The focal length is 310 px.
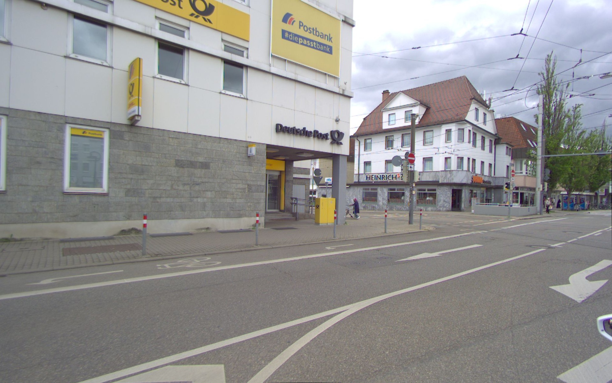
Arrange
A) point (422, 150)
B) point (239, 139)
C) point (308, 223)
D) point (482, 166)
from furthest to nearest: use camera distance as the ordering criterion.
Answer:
point (482, 166)
point (422, 150)
point (308, 223)
point (239, 139)

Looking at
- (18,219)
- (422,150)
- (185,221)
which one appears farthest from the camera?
(422,150)

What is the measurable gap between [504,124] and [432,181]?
81.1 feet

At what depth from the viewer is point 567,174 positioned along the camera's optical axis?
43.4 metres

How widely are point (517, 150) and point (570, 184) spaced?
7.92 m

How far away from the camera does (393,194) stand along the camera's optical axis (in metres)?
46.0

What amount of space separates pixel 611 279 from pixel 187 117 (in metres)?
12.0

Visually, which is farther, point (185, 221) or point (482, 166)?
point (482, 166)

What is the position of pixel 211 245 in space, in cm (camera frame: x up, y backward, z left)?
(-139, -884, 272)

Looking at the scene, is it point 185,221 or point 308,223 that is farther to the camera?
point 308,223

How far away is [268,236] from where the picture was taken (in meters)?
10.5

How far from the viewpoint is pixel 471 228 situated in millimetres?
15600

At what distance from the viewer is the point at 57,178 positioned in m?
8.92

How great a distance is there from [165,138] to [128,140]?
1.16 m

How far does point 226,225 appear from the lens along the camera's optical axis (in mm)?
12137

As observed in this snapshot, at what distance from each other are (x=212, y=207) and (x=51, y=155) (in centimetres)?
490

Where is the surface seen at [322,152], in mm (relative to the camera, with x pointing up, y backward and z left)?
(2084, -16516, -725)

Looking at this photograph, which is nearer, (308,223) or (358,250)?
(358,250)

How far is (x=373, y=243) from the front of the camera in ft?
33.5

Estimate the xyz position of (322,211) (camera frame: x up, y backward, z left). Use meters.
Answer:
(-0.81, -15.39, -0.67)

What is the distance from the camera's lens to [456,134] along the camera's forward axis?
39.8m

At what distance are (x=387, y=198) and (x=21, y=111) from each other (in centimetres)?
3632

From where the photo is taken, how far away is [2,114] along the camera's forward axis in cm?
824
